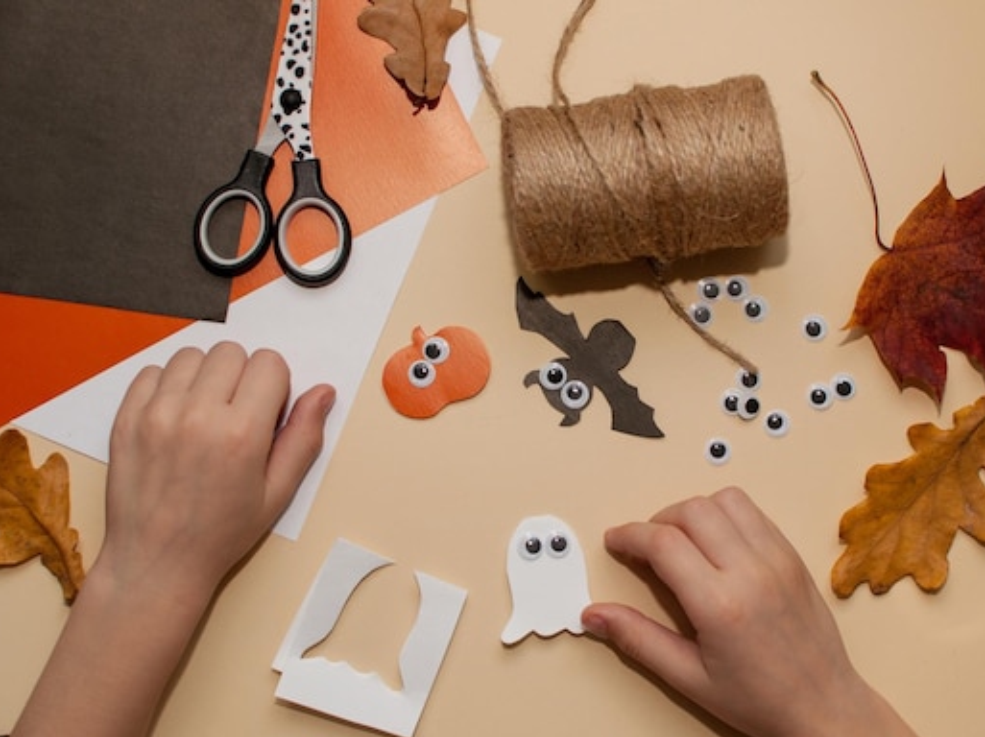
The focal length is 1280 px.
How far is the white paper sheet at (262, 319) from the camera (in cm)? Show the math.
Edges: (469, 60), (274, 533)
Real span ~ 18.2 cm
Apparent span = sqrt((469 - 274)**2 + (533 - 60)**2) = 512 px
Distance from the camera = focal length * real span / apparent span = 1280 * 18.2 / 512 = 45.5 cm
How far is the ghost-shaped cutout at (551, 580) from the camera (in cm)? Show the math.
Edges: (551, 515), (543, 638)
Real span ~ 4.3 cm
Apparent span = sqrt((551 - 543)**2 + (638 - 515)**2) = 123 px
Distance from the camera = focal length * real span / apparent span = 1280 * 4.3 / 123 = 44.7 cm
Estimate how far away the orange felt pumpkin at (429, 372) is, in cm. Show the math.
Edges: (382, 372), (491, 372)
Real span ~ 3.9 cm
Apparent span = 491 - 382 = 109 px
Distance from the camera = focal length * real span / apparent span = 1280 * 3.9 / 109 = 45.8 cm
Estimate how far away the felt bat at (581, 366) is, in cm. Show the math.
Edges: (518, 280), (663, 437)
Real span ~ 7.6 cm
Apparent span = sqrt((663 - 518)**2 + (437 - 280)**2) = 214 px
Distance from the camera = focal length * real span / apparent span = 1280 * 7.6 / 214 = 45.5 cm
